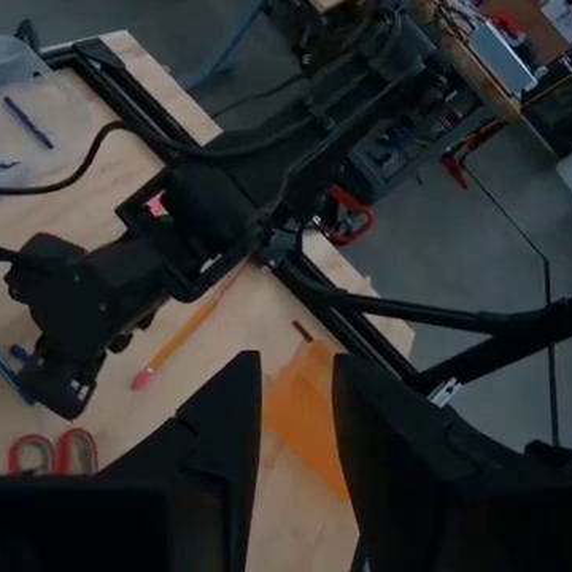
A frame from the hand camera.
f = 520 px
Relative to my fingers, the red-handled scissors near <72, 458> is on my left.
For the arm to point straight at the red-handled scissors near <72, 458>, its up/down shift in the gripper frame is 26 centimetres down.
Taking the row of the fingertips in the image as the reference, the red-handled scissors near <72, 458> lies below it.
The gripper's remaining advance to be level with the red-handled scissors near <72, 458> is 30 centimetres.
